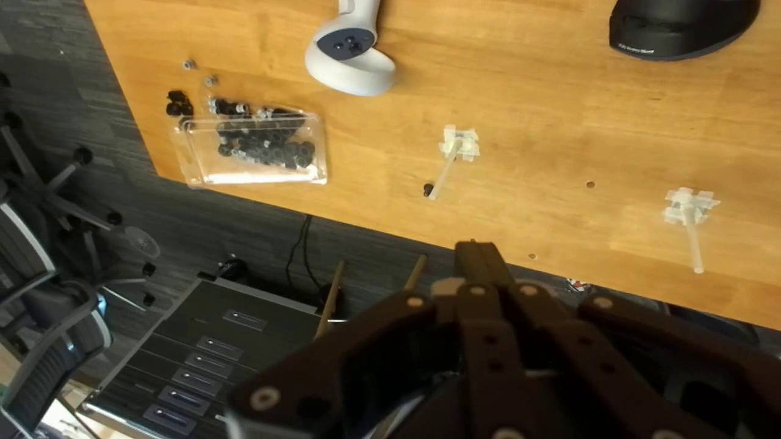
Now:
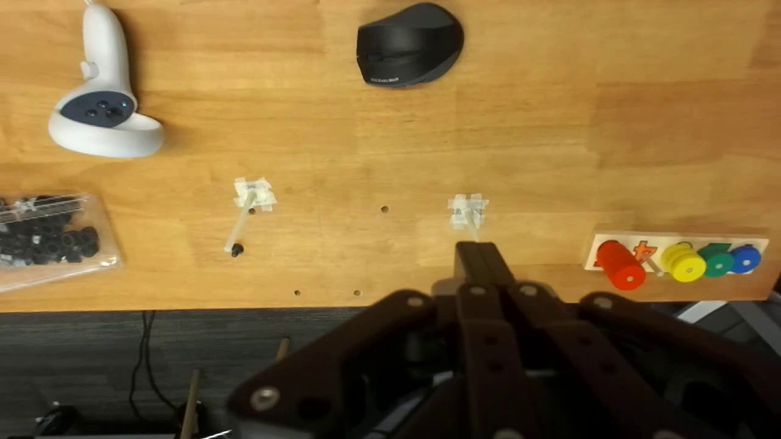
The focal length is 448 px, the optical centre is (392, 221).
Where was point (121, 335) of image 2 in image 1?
[288, 215]
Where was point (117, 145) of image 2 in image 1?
[357, 84]
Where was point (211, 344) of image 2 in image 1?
[358, 243]
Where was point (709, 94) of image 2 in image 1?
out of view
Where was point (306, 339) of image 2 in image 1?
[441, 261]
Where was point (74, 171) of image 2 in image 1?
[308, 91]
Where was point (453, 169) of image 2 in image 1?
[688, 160]
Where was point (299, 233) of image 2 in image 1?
[492, 188]
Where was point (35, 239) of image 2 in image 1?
[266, 143]
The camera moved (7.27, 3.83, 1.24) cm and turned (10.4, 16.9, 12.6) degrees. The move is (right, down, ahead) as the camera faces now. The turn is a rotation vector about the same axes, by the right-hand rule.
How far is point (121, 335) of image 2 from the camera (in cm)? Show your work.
Match in image 1: (288, 215)
Lens distortion: small
Without the rotation = (288, 215) rotated by (-10.4, -16.9, -12.6) degrees = (142, 344)
Parallax in x = 142 - 121 = 21 px
Pixels from centre = 142 - 392 = -250 px
Depth = (focal length * move right - pixels from centre * move ahead) / parallax = (448 * 7.27 - (-250) * 1.24) / 21 = (3256.96 - (-310)) / 21 = 3566.96 / 21 = 169.9 cm
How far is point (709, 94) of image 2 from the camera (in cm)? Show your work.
Match in image 1: out of view, so can't triangulate
Depth: about 46.9 cm
